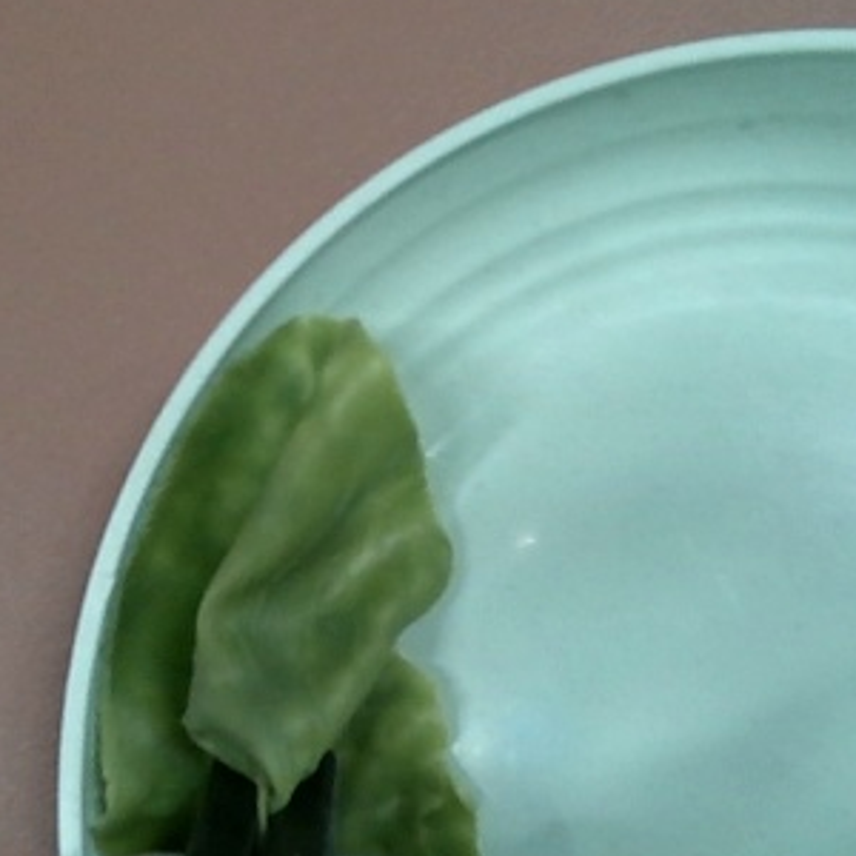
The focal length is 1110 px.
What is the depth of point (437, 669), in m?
0.164
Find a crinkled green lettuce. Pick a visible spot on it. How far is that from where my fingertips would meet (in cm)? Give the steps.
Where the fingertips would meet: pixel (273, 849), depth: about 16.4 cm
Crinkled green lettuce: pixel (292, 546), depth: about 14.4 cm
Ahead = object depth - fingertip depth = 14.4 - 16.4 = -2.0 cm
Right of the fingertips: about 0.4 cm
Down from the fingertips: about -4.7 cm
Straight-line distance = sqrt(ahead^2 + right^2 + down^2) = sqrt((-2.0)^2 + 0.4^2 + (-4.7)^2) = 5.1 cm
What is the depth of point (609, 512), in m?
0.172
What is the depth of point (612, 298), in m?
0.176
